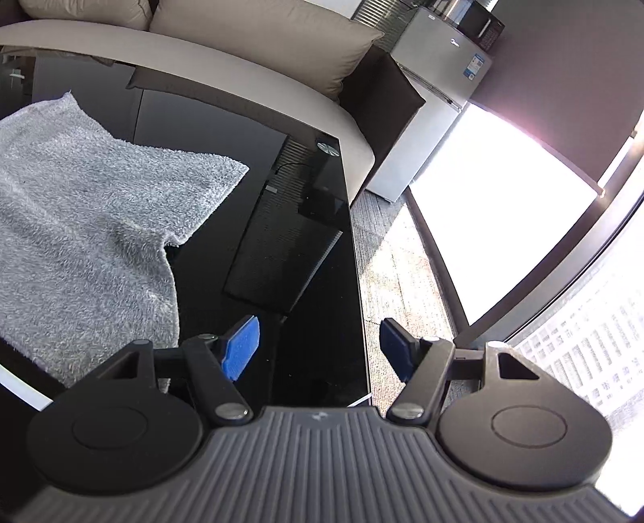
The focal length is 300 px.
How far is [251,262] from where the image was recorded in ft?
0.716

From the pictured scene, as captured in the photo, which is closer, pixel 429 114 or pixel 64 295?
pixel 64 295

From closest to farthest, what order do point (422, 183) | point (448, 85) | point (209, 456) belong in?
point (209, 456) < point (448, 85) < point (422, 183)

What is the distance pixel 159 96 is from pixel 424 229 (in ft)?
4.919

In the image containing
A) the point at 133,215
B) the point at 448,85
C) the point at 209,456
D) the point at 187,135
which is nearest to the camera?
the point at 209,456

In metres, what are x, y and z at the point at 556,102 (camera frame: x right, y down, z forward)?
(0.881, -0.568, 0.740)

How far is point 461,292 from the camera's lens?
118.2 centimetres

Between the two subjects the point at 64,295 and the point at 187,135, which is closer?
the point at 64,295

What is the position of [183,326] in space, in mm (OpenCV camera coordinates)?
(-78, 41, 155)

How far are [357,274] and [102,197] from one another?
0.739ft

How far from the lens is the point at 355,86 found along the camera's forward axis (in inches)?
45.18

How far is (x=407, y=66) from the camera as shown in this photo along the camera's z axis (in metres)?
1.194

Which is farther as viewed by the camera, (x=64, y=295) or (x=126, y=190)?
(x=126, y=190)

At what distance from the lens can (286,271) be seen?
0.753 ft

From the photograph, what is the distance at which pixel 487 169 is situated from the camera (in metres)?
1.149

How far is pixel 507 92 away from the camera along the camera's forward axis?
1.008 metres

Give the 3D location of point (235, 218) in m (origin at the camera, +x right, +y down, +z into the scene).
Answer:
(-0.071, -0.031, 0.244)

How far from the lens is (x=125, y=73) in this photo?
0.354m

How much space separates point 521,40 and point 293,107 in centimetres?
125.7

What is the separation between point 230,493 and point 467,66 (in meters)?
1.656

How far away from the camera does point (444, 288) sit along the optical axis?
4.307 feet

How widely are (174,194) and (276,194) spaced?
0.111 meters

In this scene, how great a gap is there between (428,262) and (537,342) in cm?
68.3
